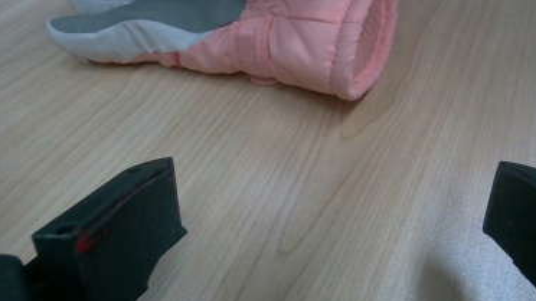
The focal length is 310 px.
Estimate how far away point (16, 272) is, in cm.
5.1
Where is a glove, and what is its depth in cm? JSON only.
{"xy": [306, 36], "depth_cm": 13.3}
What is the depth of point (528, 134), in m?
0.14
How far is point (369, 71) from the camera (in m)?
0.16
